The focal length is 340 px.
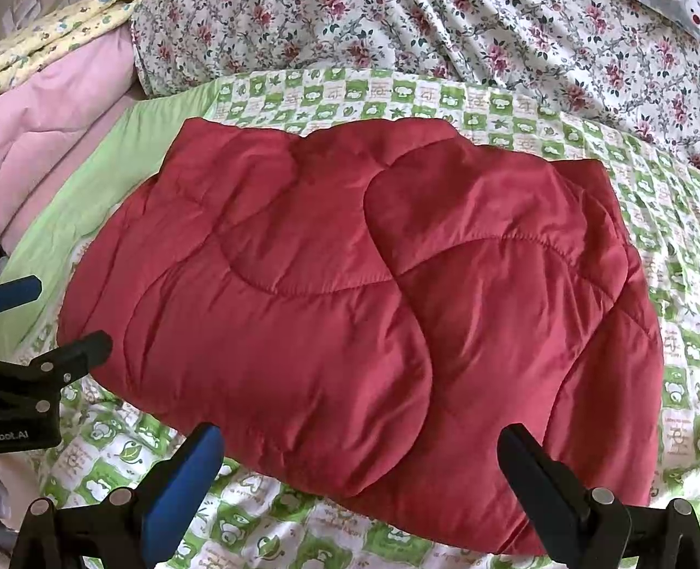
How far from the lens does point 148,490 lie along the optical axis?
61mm

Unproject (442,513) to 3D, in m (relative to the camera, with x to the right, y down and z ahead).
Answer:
(0.042, 0.101, 0.121)

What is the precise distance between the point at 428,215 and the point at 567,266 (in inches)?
3.53

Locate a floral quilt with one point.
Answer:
[461,20]

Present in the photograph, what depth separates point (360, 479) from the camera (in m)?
0.14

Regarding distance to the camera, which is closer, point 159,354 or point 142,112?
point 159,354

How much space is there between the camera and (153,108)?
62.3 cm

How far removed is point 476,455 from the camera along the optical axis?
126 millimetres

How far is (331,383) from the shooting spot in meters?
0.15

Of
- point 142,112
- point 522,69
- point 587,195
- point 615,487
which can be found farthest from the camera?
point 142,112

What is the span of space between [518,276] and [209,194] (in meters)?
0.23

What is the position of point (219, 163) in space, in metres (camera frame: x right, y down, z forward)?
(-0.118, -0.113, 0.276)

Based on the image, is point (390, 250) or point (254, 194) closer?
point (390, 250)

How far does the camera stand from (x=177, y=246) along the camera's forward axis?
0.726 feet

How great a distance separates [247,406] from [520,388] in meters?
0.13

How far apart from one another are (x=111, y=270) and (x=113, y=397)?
0.420 feet

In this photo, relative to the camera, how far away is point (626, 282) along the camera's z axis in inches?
6.36

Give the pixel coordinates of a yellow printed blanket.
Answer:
(29, 42)

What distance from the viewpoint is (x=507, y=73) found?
0.42m
